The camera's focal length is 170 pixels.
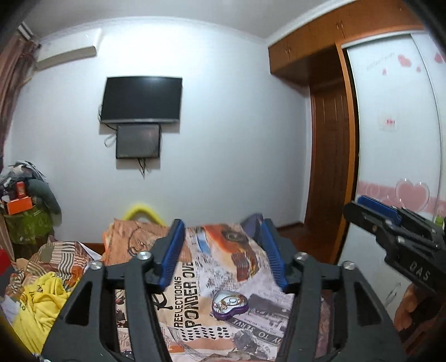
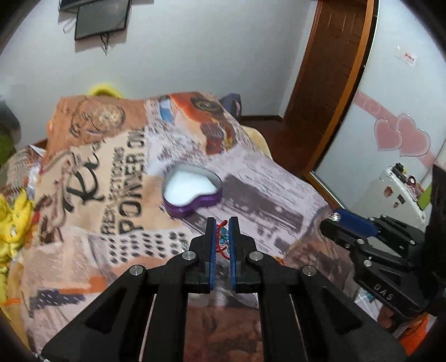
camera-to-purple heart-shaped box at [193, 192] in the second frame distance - 0.27 metres
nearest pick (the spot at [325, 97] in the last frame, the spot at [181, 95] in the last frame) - The spot at [181, 95] in the last frame
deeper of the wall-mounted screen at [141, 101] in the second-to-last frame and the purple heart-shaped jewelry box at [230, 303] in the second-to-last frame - The wall-mounted screen
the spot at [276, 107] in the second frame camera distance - 2.07 metres
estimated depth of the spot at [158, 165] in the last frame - 0.32 metres
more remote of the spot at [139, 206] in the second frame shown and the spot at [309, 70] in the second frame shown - The spot at [309, 70] in the second frame shown
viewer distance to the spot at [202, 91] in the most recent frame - 1.43 metres
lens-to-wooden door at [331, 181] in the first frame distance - 1.80 metres
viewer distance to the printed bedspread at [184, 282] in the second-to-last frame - 0.48 metres
